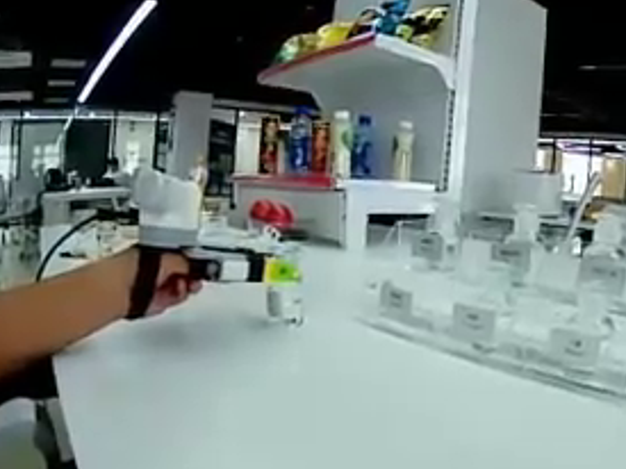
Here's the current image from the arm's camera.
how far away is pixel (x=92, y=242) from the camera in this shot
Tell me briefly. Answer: Maybe 1.00 metres.
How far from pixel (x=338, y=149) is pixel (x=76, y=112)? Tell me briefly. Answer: Roughly 6.57 metres.
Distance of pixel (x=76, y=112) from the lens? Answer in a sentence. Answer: Its depth is about 6.41 metres.
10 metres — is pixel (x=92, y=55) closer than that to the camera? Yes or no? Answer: Yes.
